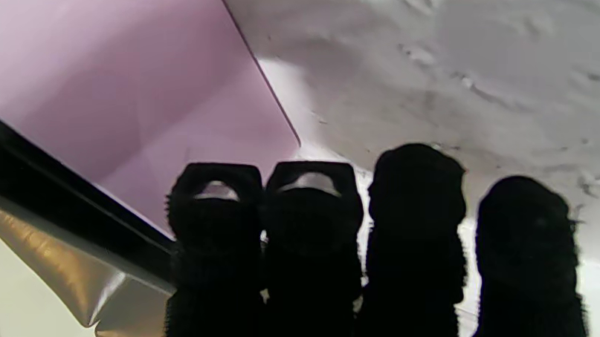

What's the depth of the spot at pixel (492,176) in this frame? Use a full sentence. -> In this image, the depth of the spot at pixel (492,176) is roughly 114 millimetres.
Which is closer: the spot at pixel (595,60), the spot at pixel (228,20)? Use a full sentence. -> For the spot at pixel (595,60) versus the spot at pixel (228,20), closer to the camera is the spot at pixel (595,60).
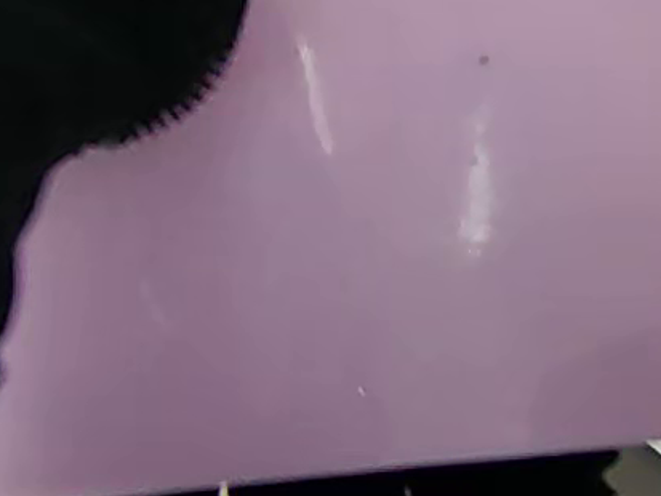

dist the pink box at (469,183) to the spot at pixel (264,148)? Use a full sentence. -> As the crow flies, the pink box at (469,183) to the spot at pixel (264,148) is 24 millimetres.
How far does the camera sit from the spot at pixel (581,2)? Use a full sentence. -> Seen from the camera, the spot at pixel (581,2) lies at a depth of 103 millimetres.
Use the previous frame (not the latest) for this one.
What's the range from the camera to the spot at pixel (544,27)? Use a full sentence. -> From where the picture was taken, the spot at pixel (544,27) is about 70 millimetres away.
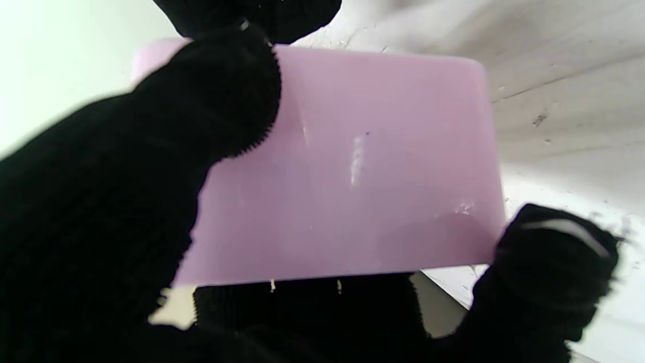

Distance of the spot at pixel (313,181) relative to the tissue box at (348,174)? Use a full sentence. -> Taking depth into account, the tissue box at (348,174) and the spot at pixel (313,181) are 11 millimetres apart.
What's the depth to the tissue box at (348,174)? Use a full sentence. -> From the lens, the tissue box at (348,174) is about 95 millimetres away.
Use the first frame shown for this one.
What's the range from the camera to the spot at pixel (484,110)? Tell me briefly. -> The spot at pixel (484,110) sits 95 millimetres from the camera.
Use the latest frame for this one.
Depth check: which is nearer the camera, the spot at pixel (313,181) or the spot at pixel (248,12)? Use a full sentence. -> Measured from the camera, the closer of the spot at pixel (313,181) and the spot at pixel (248,12) is the spot at pixel (313,181).
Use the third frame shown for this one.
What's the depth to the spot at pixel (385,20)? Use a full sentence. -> Seen from the camera, the spot at pixel (385,20) lies at a depth of 245 millimetres.
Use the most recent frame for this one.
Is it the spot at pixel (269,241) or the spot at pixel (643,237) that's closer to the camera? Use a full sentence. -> Of the spot at pixel (269,241) and the spot at pixel (643,237), the shallower in depth is the spot at pixel (269,241).
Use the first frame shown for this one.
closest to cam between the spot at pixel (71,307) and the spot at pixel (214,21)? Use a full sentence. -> Of the spot at pixel (214,21) and the spot at pixel (71,307), the one nearer the lens is the spot at pixel (214,21).
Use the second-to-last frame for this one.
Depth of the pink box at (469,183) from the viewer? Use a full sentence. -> Looking through the camera, the pink box at (469,183) is about 100 millimetres away.
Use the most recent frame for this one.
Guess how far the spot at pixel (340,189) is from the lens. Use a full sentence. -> Measured from the camera, the spot at pixel (340,189) is 94 millimetres away.
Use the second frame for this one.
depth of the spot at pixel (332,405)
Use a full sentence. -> The camera is separated from the spot at pixel (332,405) by 98 millimetres.
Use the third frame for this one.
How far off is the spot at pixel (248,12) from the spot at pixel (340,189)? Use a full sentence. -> The estimated distance from the spot at pixel (248,12) to the spot at pixel (340,189) is 123 millimetres.
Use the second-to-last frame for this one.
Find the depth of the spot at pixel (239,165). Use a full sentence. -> In camera coordinates, the spot at pixel (239,165) has a depth of 97 millimetres.
